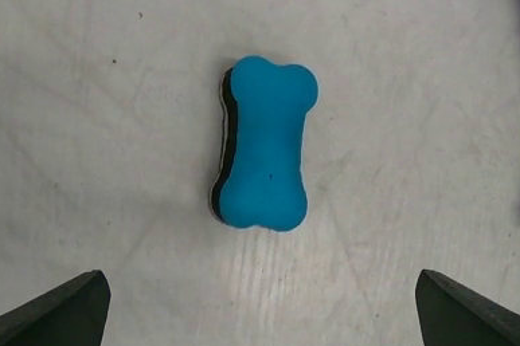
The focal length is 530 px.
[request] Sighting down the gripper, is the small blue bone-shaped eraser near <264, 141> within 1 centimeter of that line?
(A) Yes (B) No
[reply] B
